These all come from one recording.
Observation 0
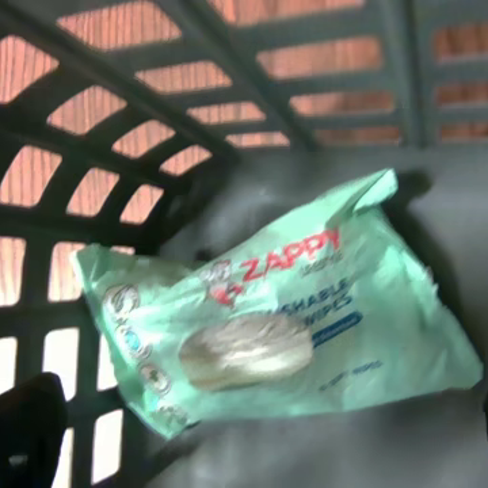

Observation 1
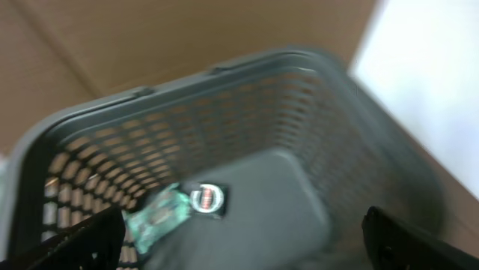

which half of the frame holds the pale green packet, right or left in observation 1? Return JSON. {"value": "left"}
